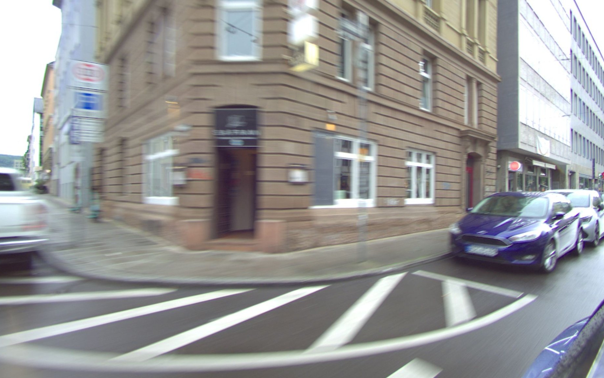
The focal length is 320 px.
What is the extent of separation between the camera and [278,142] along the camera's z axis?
7.01 meters

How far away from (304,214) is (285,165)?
44.6 inches

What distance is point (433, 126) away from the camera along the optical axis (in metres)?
11.4

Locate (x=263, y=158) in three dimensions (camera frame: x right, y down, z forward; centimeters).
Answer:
(-84, -64, 702)

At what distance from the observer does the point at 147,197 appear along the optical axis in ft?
31.6

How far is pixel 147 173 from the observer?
9.61m

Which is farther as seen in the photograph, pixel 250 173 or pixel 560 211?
pixel 250 173

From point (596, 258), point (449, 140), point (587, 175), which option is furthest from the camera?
point (587, 175)

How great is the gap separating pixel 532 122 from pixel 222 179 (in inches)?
730

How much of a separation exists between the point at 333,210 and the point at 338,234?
0.61 metres

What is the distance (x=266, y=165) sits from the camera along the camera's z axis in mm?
7036

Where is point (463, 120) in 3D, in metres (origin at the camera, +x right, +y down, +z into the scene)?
(6.34, -2.61, 12.90)

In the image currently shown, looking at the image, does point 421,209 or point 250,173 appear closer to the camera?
point 250,173

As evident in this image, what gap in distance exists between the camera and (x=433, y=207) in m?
11.4

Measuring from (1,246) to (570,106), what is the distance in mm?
33081

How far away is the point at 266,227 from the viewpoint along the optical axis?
6.71 meters

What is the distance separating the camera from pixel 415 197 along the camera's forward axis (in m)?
10.8

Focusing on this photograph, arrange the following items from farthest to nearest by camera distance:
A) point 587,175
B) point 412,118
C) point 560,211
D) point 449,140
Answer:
point 587,175 → point 449,140 → point 412,118 → point 560,211

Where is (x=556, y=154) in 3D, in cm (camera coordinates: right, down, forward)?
(1701, -223, 2205)

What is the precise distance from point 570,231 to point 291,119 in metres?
6.22

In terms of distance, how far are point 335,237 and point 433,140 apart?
5.88m

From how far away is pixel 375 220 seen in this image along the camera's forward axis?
899 cm

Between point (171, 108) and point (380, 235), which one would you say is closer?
point (171, 108)
